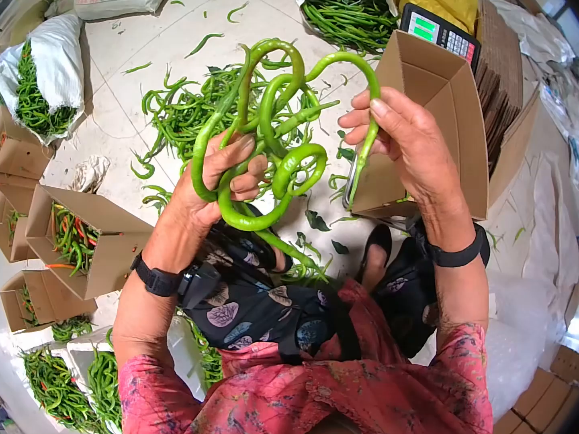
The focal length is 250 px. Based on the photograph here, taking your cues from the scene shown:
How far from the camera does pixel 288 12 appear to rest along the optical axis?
2.614 feet

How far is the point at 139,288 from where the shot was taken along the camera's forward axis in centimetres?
25.5

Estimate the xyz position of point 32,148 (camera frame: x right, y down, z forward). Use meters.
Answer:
(-1.188, -0.325, 0.642)

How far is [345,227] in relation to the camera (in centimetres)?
76.3

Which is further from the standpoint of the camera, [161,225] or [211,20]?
[211,20]

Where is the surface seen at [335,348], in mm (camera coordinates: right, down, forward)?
(82, 213, 359)

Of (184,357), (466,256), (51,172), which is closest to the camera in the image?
(466,256)

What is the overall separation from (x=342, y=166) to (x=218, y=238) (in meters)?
0.524

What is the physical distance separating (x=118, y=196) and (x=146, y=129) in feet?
0.916

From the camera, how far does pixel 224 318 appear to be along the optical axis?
0.380 metres

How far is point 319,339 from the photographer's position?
0.376 metres

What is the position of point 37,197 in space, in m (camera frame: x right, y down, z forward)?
(-0.728, -0.054, 0.436)

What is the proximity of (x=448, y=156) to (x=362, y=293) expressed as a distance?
0.368 m

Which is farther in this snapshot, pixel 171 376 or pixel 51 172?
pixel 51 172

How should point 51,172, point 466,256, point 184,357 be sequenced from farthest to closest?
point 51,172, point 184,357, point 466,256

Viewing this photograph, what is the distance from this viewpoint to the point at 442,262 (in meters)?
0.249

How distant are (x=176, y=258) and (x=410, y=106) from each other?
30.5cm

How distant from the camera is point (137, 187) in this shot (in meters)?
0.770

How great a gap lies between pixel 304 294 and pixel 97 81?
1301 millimetres

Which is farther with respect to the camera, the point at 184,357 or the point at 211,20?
the point at 211,20

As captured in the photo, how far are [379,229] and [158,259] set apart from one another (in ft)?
2.199

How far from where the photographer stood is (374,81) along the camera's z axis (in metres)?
0.198

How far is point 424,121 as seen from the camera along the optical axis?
0.196 m
